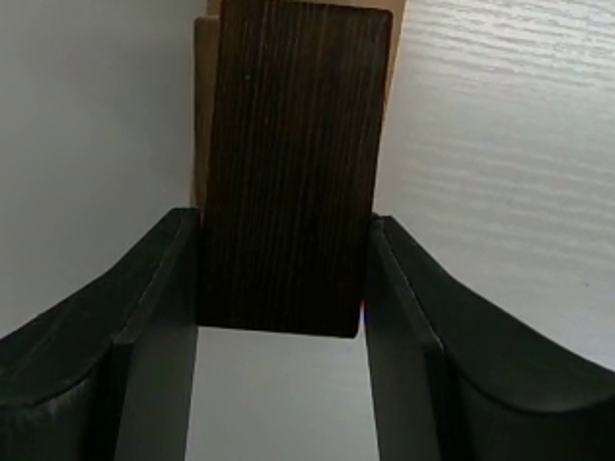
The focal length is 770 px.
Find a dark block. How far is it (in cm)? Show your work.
Location: (300, 74)
Opposite edges: (279, 331), (307, 4)
Size in the image = sqrt((307 - 279)**2 + (331 - 4)**2) = 328 px
Actual size ~ 5.8 cm
Distance = focal length * actual size / size in the image = 770 * 5.8 / 328 = 13.6 cm
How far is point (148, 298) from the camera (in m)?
0.097
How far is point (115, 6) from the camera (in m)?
0.236
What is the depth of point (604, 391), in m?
0.068
